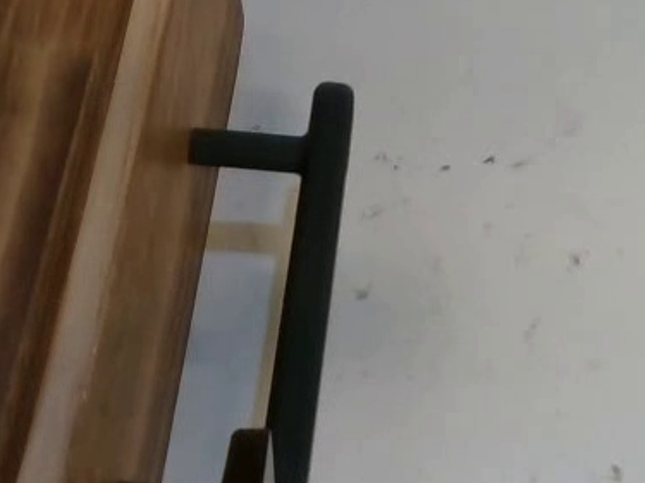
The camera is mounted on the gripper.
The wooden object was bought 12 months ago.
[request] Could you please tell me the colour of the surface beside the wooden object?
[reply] The surface is a pale greyish white.
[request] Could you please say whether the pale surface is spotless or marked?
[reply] Marked with small specks
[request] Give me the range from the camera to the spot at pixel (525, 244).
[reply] Measured from the camera, the spot at pixel (525, 244) is 417 mm away.
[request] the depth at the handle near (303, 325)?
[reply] In camera coordinates, the handle near (303, 325) has a depth of 332 mm.
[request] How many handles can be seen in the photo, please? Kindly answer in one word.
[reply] One
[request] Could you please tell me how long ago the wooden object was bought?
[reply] 12 months ago
